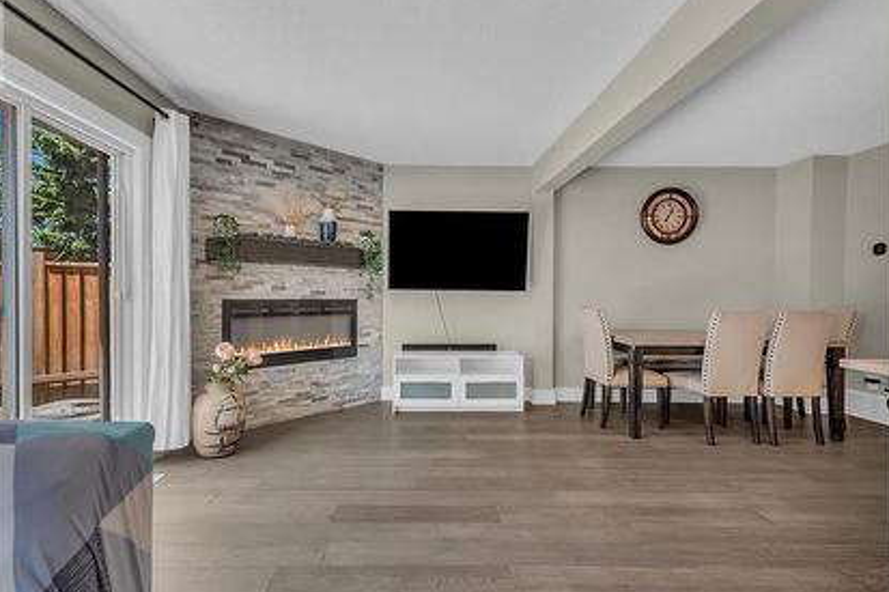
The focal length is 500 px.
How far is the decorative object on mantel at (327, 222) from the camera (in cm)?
437.1
